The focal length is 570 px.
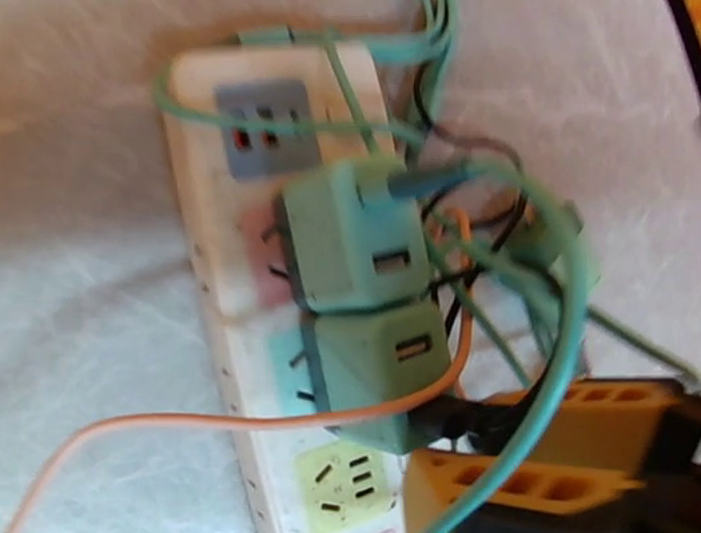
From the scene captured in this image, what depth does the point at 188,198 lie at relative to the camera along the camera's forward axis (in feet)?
0.59

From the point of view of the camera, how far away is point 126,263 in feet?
0.62

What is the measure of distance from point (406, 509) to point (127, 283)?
121 millimetres

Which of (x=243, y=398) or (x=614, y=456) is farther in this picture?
(x=243, y=398)

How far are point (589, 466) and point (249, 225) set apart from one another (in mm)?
128

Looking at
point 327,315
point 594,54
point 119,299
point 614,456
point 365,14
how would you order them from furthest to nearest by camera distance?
point 594,54 > point 365,14 > point 119,299 > point 327,315 > point 614,456

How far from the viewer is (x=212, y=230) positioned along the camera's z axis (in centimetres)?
17.4

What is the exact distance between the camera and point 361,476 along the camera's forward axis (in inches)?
7.52

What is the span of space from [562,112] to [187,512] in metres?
0.28

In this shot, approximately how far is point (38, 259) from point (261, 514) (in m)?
0.12

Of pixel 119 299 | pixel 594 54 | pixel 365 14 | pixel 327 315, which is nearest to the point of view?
pixel 327 315

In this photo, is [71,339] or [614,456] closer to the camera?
[614,456]

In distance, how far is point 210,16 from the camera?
20.8 cm

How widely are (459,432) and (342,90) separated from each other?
4.86 inches

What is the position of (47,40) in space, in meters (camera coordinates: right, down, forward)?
(-0.112, -0.088, 0.177)

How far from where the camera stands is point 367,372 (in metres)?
0.15

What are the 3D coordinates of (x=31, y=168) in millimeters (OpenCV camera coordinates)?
(-112, -36, 173)

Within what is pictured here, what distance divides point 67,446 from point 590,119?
12.68 inches

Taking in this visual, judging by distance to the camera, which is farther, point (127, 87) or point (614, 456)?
point (127, 87)

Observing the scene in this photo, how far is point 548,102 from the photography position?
0.29 meters

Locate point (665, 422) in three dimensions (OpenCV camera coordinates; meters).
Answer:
(0.087, 0.040, 0.129)

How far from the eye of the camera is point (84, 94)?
0.18 m

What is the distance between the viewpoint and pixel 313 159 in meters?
0.19
